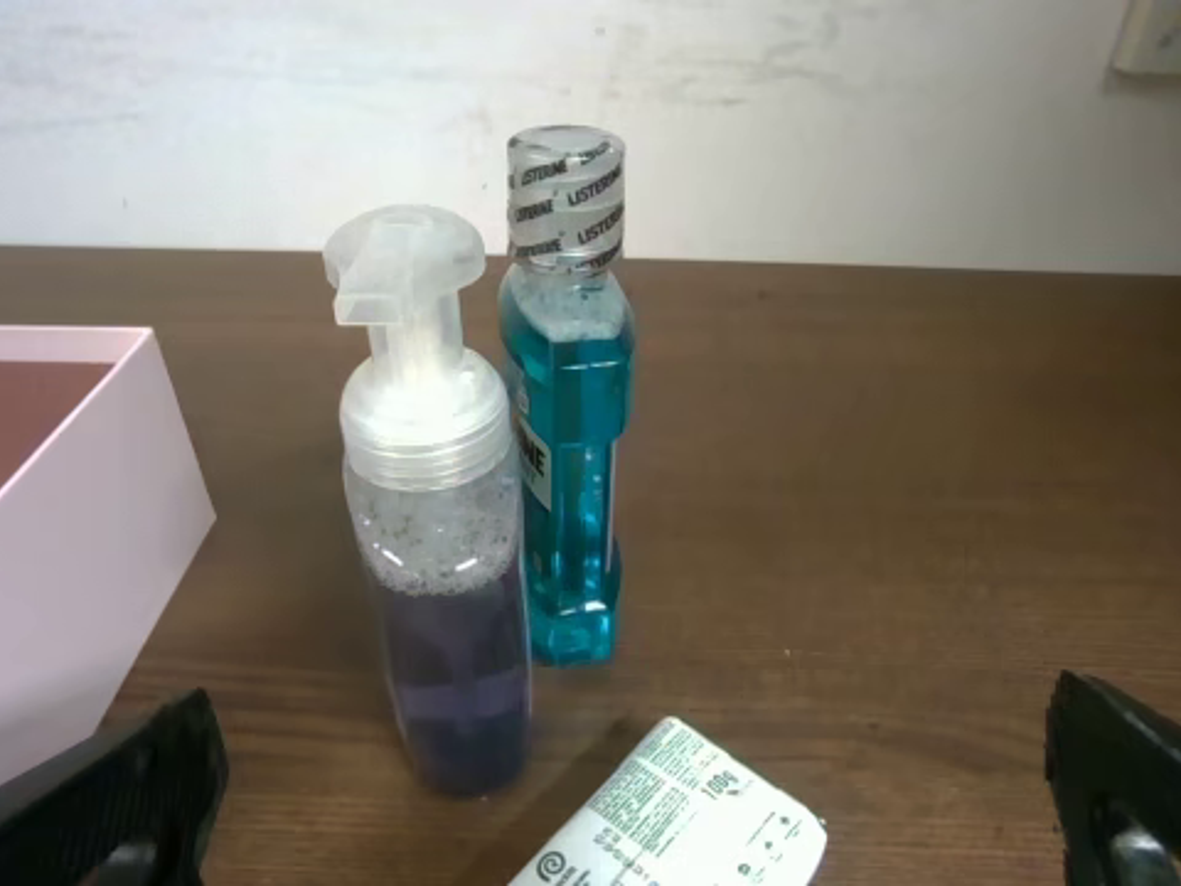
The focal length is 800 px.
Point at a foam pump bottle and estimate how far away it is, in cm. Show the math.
Pixel: (426, 429)
Opposite edges: (349, 514), (519, 487)
Apparent span = √((519 − 349)² + (514 − 487)²) = 172 px
Real span ≈ 4.2 cm
Distance from the camera = focal length × real span / apparent span = 800 × 4.2 / 172 = 19.5 cm
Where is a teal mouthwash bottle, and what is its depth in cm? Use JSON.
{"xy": [564, 299], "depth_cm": 21.5}
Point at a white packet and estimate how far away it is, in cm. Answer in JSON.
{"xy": [685, 823], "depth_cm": 20.7}
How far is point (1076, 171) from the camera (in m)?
0.57
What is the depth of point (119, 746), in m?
0.07
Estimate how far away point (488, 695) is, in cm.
21.8
